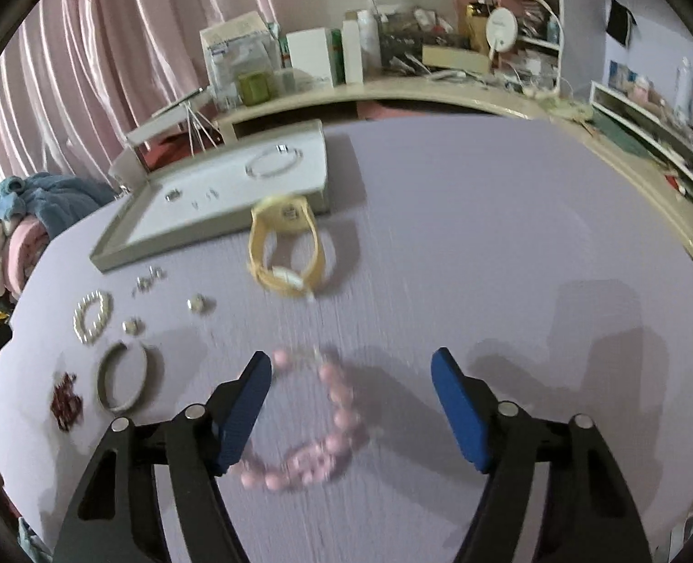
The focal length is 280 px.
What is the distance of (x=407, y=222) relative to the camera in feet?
0.725

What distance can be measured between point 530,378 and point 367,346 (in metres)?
0.099

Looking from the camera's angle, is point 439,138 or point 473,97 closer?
point 439,138

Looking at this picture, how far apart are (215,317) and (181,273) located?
0.074 metres

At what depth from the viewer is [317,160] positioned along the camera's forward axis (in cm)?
31.0

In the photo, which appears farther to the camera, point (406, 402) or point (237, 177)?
point (237, 177)

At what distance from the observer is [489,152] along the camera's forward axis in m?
0.288

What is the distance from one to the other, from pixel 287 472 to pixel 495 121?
0.514 m

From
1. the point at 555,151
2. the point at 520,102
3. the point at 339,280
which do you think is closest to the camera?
the point at 339,280

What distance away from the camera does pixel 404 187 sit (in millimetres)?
254

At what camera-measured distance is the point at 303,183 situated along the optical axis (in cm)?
27.9

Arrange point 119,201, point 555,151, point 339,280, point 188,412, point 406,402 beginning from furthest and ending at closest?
point 119,201 > point 555,151 > point 339,280 > point 406,402 > point 188,412

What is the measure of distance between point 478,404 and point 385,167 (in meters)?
0.264

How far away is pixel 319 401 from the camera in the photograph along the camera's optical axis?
13.9 centimetres

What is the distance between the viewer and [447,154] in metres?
0.290

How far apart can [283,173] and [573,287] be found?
0.308m

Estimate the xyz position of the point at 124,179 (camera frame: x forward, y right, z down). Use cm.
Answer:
(53.5, -59.0, -27.0)

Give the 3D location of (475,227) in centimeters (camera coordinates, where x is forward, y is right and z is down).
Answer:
(20.8, 10.4, -4.4)

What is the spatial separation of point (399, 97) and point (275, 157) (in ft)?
1.408

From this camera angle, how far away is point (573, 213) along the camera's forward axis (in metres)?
0.206

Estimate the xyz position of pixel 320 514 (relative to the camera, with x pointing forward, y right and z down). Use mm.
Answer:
(102, -13, 114)

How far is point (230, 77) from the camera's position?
0.552 metres

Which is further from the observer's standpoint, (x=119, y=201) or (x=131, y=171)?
(x=131, y=171)
